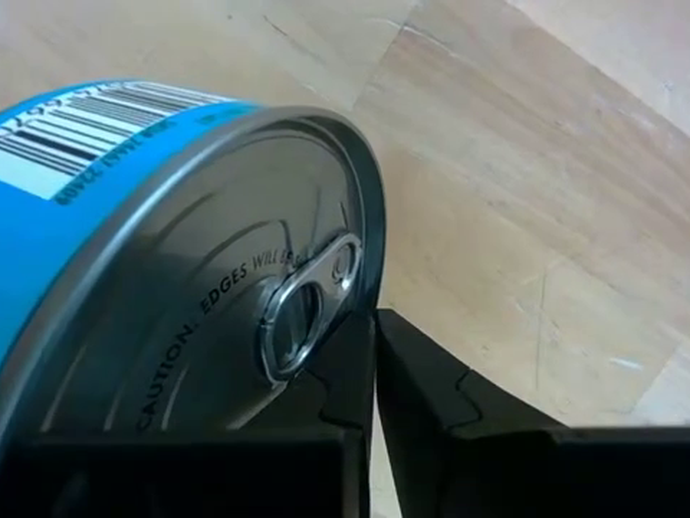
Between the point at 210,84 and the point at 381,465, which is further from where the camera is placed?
the point at 381,465

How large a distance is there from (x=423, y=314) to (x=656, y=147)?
2.92 inches

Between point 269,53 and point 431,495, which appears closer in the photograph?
point 431,495

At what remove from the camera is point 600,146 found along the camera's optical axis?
0.393 feet

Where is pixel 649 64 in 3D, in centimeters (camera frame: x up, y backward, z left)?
(4.9, -11.7, -7.6)

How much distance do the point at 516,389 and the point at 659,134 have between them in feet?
0.25

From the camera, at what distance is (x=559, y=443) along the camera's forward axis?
0.119ft

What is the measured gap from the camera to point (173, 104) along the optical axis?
0.07 m

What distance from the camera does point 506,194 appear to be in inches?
4.73

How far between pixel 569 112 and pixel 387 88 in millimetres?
47

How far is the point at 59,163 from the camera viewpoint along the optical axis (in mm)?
58

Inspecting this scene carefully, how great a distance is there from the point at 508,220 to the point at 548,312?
0.03 m

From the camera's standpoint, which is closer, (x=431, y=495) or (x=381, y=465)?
(x=431, y=495)

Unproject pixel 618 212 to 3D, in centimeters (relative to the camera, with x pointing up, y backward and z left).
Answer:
(1.2, -12.4, -7.2)

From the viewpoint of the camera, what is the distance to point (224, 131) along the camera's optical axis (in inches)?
2.68

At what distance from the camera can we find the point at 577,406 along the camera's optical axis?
0.439ft

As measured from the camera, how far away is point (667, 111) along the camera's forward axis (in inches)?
4.71
